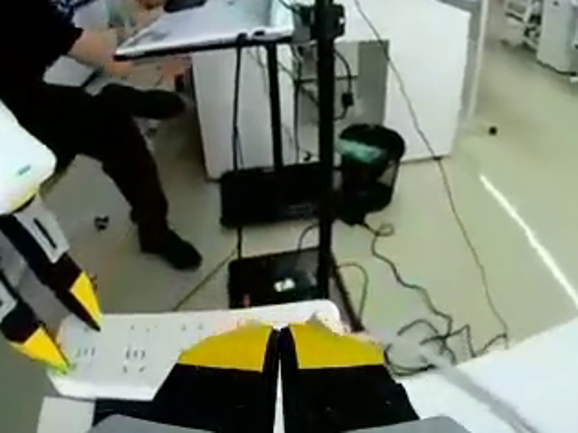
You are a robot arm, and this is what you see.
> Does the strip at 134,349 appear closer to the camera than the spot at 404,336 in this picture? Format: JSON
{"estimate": true}
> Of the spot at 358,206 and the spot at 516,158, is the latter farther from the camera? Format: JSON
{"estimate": true}
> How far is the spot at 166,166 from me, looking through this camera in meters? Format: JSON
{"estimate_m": 1.90}
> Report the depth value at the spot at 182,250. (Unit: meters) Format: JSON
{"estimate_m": 1.36}
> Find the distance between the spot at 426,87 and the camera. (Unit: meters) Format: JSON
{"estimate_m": 1.60}
